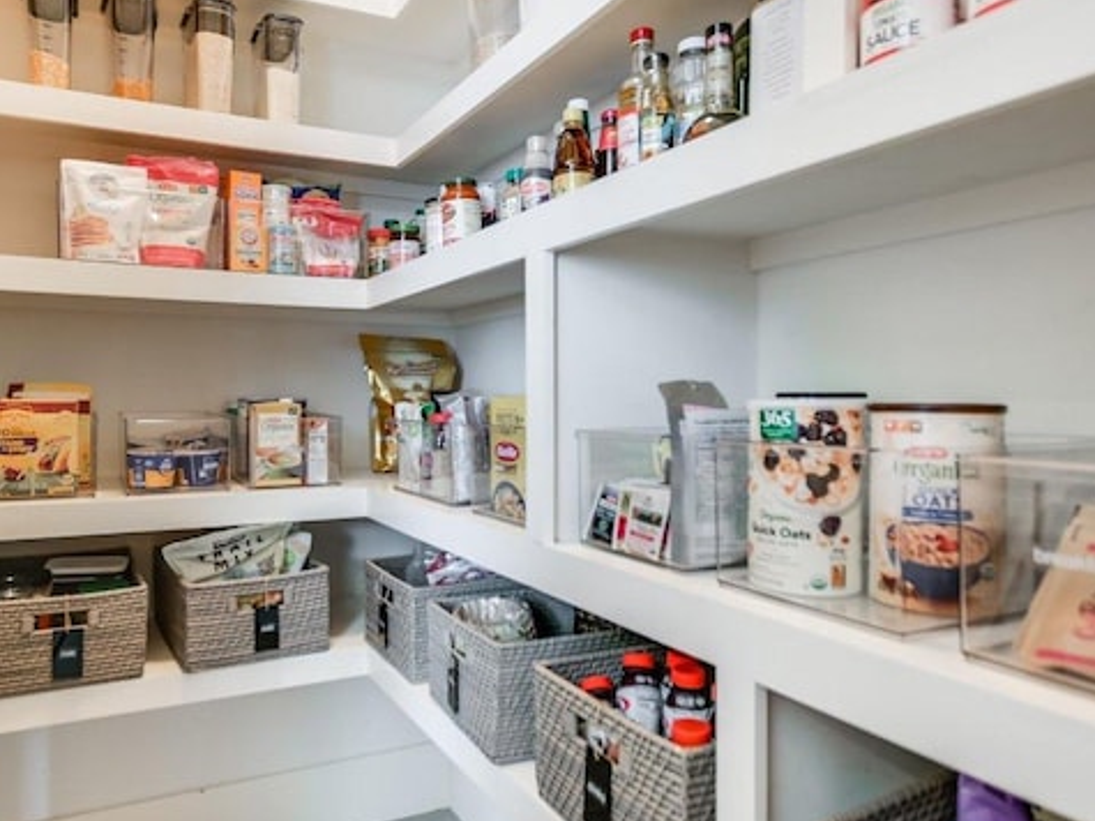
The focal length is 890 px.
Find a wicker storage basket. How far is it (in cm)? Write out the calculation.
Pixel: (503, 672)
Endpoints: (441, 706), (623, 630)
Size in pixels = sqrt((623 - 441)^2 + (706 - 630)^2) = 197 px
Actual size: about 30.9 cm
Depth = focal length * actual size / size in pixels = 890 * 30.9 / 197 = 139.6 cm
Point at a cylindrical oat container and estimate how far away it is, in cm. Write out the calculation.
Pixel: (932, 506)
Endpoints: (932, 404), (932, 612)
Size in pixels = 612 - 404 = 208 px
Actual size: about 20.0 cm
Depth = focal length * actual size / size in pixels = 890 * 20.0 / 208 = 85.6 cm
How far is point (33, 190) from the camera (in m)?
2.00
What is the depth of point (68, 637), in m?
1.72
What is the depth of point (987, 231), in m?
1.04
